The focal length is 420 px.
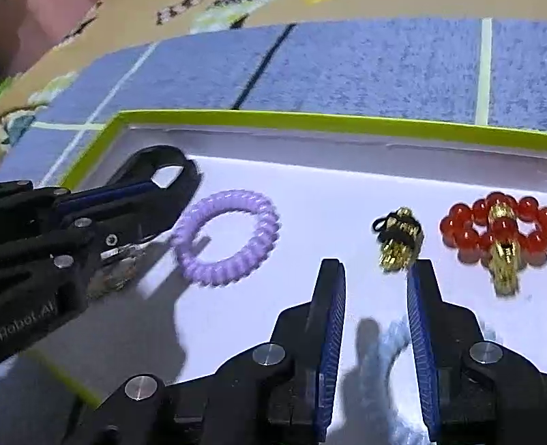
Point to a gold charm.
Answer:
[505, 267]

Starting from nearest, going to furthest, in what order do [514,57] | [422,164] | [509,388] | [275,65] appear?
[509,388] → [422,164] → [514,57] → [275,65]

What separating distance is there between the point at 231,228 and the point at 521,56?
199mm

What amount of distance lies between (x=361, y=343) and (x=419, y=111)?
131 millimetres

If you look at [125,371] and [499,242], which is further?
[125,371]

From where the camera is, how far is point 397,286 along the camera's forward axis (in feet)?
0.53

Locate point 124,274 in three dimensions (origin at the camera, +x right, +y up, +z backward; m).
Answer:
(-0.079, -0.029, -0.211)

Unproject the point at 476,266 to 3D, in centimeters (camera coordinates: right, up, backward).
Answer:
(7.9, -1.9, -15.2)

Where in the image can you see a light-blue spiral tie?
[400,393]

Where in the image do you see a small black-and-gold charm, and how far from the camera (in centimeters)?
(398, 243), 16.1 centimeters

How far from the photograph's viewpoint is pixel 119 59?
407 mm

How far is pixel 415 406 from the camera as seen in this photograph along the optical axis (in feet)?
0.43

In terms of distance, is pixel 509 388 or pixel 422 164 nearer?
pixel 509 388

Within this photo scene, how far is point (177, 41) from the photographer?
14.85 inches

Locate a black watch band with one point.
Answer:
(165, 171)

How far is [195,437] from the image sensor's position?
75mm

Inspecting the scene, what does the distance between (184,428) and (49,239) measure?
9.0 centimetres

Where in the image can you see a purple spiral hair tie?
[226, 239]

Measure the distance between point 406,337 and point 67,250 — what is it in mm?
125

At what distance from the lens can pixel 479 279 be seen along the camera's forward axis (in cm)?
14.9

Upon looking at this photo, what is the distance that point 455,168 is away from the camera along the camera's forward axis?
17.1 cm

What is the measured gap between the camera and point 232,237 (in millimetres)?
205
